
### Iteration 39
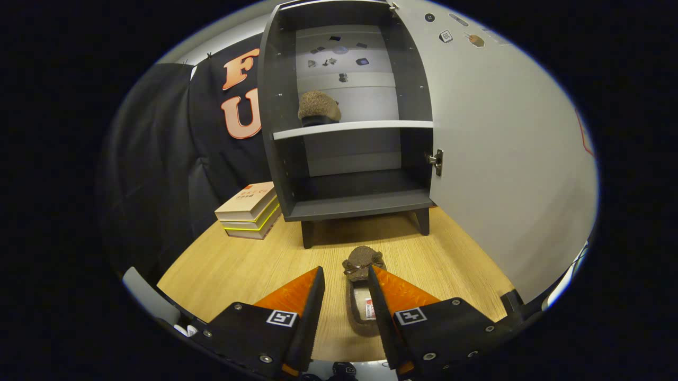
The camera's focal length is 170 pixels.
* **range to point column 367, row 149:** 543 millimeters

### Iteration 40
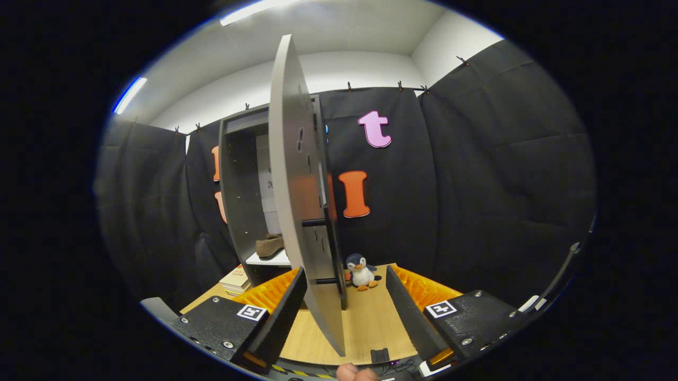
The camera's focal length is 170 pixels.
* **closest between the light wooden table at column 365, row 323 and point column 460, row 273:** the light wooden table at column 365, row 323
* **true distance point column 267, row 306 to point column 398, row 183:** 1020 millimeters
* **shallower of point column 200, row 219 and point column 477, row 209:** point column 477, row 209

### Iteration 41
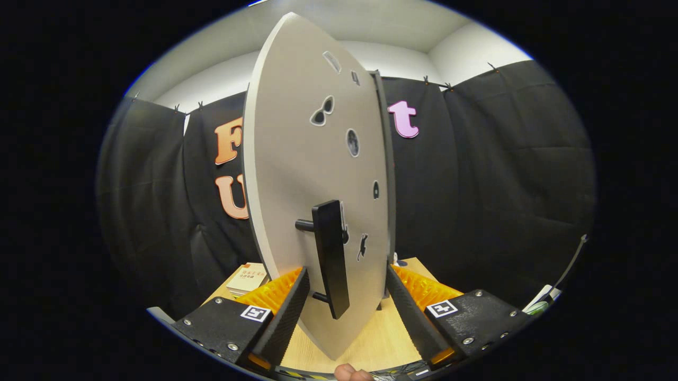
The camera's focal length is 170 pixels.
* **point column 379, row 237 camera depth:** 372 millimeters
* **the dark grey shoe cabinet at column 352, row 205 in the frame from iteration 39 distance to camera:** 373 millimeters
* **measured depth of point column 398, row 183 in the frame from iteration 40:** 1014 millimeters
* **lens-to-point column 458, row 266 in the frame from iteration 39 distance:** 272 millimeters
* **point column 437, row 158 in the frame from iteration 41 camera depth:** 919 millimeters
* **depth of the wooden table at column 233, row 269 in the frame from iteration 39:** 339 millimeters
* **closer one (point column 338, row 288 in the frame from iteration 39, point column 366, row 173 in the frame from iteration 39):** point column 338, row 288 in the frame from iteration 39
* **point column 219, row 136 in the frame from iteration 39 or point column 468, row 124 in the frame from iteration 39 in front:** point column 468, row 124 in the frame from iteration 39
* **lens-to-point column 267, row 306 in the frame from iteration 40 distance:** 80 millimeters
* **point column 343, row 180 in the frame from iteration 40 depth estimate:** 1013 millimeters
